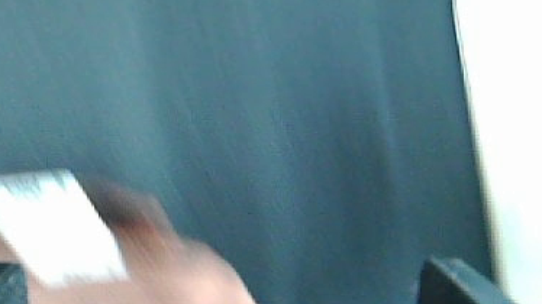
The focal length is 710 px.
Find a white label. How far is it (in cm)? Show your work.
Pixel: (51, 225)
Opposite edges: (15, 174), (85, 282)
Apparent size = sqrt((85 - 15)**2 + (282 - 174)**2) = 129 px
Real size ~ 4.5 cm
Depth = focal length * real size / apparent size = 710 * 4.5 / 129 = 24.8 cm
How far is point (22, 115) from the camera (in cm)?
24.9
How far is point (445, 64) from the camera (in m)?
0.451
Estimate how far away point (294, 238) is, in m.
0.326
